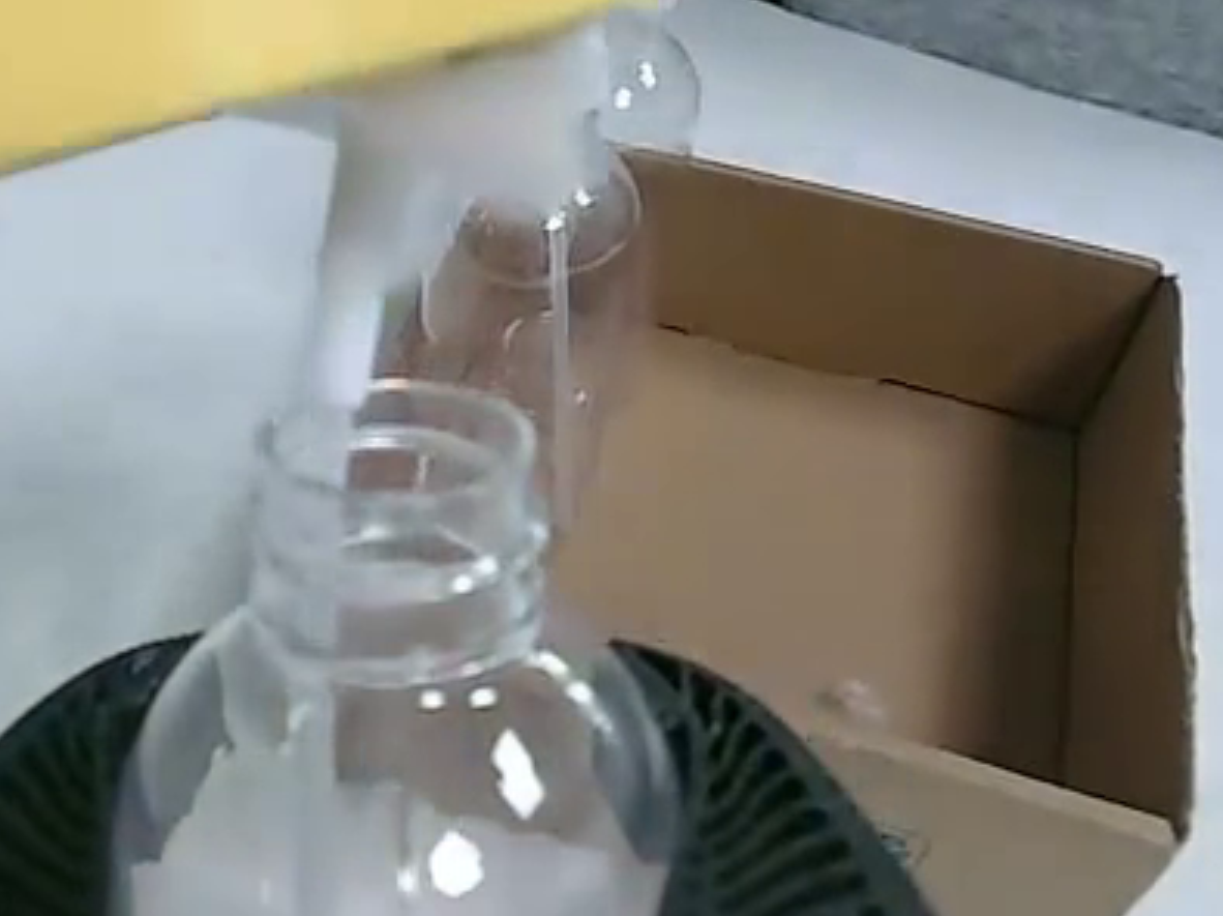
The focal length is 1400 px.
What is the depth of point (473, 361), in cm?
30.2
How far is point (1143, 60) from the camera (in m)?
0.453
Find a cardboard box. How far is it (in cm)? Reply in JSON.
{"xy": [889, 473], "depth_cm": 35.1}
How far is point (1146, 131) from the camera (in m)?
0.460
